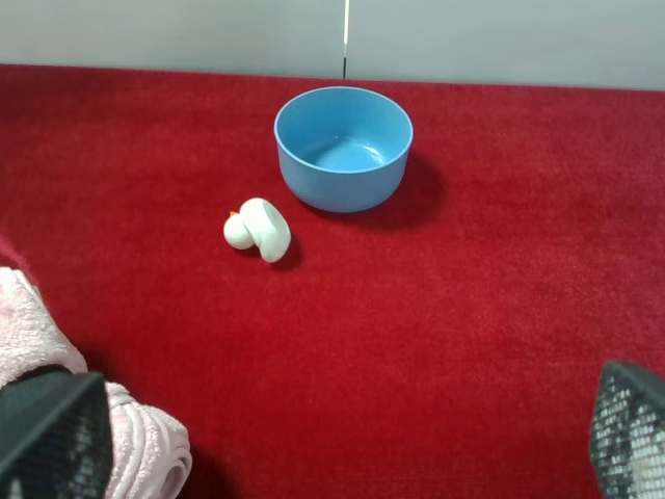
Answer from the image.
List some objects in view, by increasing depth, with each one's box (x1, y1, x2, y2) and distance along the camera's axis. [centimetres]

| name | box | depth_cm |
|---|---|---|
| pink towel | [0, 267, 192, 499] | 31.4 |
| white toy duck | [223, 198, 291, 263] | 47.0 |
| blue bowl | [274, 86, 414, 212] | 57.8 |

